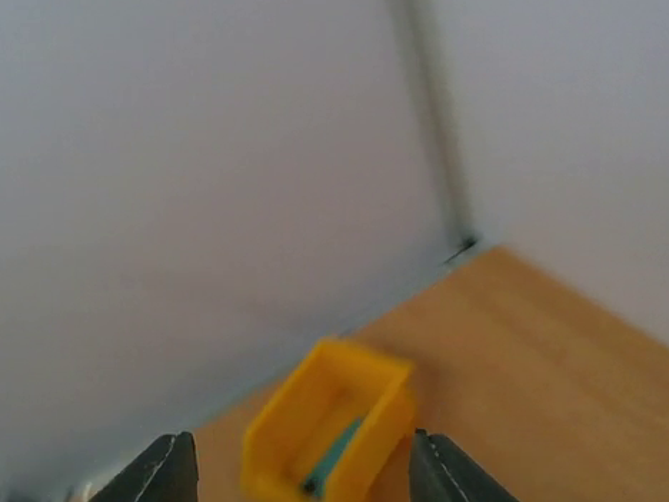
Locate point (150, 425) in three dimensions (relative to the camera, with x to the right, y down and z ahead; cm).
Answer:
(-25.2, 24.0, 75.2)

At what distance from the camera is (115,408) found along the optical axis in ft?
2.35

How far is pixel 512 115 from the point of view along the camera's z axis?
24.44 inches

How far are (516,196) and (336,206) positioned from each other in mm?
221

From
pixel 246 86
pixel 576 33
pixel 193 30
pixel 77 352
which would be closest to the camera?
pixel 576 33

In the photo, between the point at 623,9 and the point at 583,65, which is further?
the point at 583,65

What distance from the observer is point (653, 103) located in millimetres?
460

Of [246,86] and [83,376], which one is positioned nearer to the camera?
[246,86]

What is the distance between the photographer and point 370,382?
2.034 feet

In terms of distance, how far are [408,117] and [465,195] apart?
15.0cm

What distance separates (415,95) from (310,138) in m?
0.15

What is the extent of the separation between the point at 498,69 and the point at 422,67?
121mm

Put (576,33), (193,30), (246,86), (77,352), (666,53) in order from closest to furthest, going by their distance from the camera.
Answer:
(666,53) < (576,33) < (193,30) < (246,86) < (77,352)

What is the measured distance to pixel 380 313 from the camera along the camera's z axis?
791 millimetres

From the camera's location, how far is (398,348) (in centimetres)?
70.3

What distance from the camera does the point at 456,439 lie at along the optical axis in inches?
22.81

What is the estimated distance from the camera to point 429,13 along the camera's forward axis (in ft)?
2.14

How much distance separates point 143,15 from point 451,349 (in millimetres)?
494

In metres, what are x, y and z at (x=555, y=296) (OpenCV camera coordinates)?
(0.265, 0.055, 0.690)

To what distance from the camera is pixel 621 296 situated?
623mm

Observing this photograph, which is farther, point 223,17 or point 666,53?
point 223,17

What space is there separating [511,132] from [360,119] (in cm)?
17.5

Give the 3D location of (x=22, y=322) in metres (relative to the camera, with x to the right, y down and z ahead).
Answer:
(-0.354, 0.081, 0.612)
